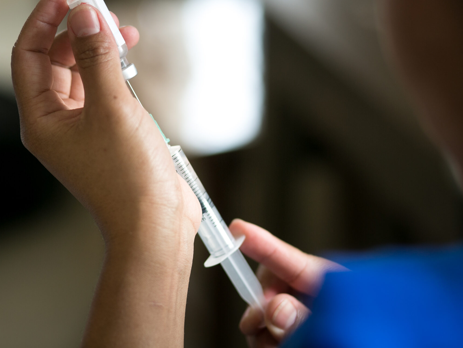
The object referred to as the syringe barrel is roughly 6.3 cm long.
The camera sees the syringe barrel at a depth of 32.7 cm.
